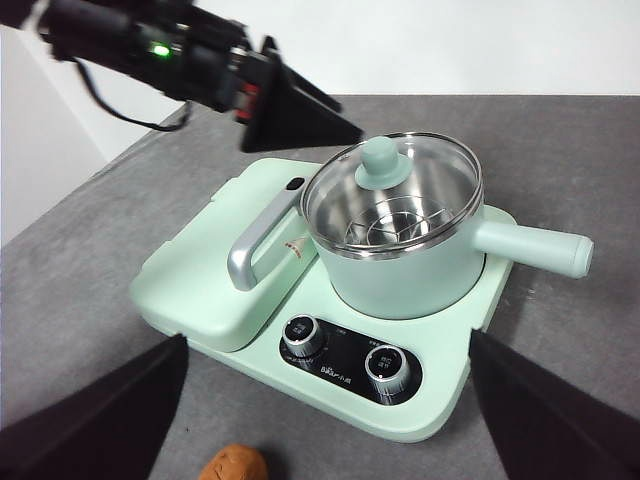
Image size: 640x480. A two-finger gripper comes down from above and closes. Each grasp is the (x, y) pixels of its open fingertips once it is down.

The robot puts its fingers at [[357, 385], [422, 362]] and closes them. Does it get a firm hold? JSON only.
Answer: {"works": true}

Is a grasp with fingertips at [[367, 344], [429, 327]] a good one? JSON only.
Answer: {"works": false, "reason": "misses"}

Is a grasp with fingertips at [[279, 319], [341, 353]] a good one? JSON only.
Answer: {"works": true}

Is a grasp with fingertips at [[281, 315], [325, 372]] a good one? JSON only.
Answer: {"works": true}

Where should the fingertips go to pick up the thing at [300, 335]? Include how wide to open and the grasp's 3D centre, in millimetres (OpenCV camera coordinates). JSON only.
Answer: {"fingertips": [[284, 316], [329, 364]], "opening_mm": 75, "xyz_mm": [-20, 91, 406]}

